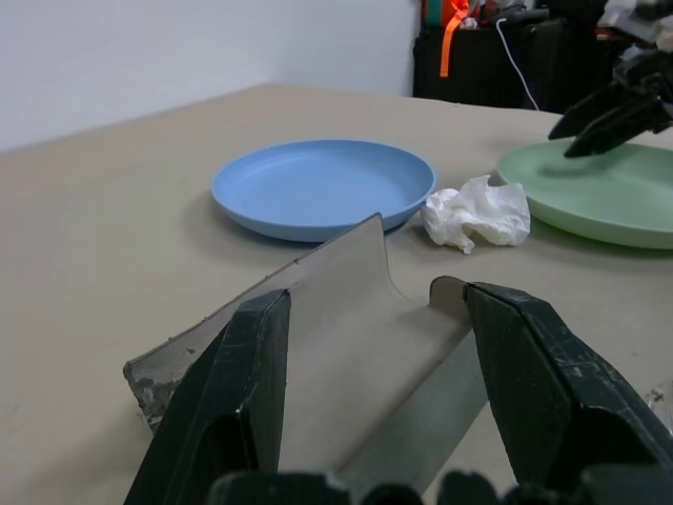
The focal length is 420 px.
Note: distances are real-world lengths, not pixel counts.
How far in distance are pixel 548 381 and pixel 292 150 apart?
16.49 inches

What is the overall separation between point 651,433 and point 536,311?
2.5 centimetres

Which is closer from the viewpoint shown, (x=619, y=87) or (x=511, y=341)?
(x=511, y=341)

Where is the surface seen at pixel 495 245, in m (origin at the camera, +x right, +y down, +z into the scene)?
(0.119, -0.006, 0.309)

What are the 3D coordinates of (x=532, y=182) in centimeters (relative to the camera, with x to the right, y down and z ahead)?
(18.2, -6.6, 38.3)

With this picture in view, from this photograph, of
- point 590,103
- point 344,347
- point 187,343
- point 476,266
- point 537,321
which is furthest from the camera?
point 590,103

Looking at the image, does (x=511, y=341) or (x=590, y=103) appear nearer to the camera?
(x=511, y=341)

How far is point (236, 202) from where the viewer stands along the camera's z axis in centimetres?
36.4

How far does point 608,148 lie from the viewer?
375mm

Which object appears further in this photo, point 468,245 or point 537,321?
point 468,245

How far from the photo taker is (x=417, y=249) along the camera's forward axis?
30.7 cm

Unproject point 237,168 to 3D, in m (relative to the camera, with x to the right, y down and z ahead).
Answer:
(-0.096, -0.082, 0.401)

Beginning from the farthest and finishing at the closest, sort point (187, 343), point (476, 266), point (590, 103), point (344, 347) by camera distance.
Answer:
point (590, 103) → point (476, 266) → point (344, 347) → point (187, 343)

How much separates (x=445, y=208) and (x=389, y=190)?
0.303ft

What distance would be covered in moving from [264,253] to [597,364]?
268mm

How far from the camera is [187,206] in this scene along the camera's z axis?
387 millimetres

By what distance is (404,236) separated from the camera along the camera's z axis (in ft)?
1.057

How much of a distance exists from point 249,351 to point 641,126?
16.36 inches

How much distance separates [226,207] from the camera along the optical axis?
327 millimetres

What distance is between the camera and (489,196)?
1.002 ft

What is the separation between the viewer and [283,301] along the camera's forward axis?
10.3 centimetres

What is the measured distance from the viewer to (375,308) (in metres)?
0.228

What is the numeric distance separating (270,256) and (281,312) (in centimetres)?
22.0
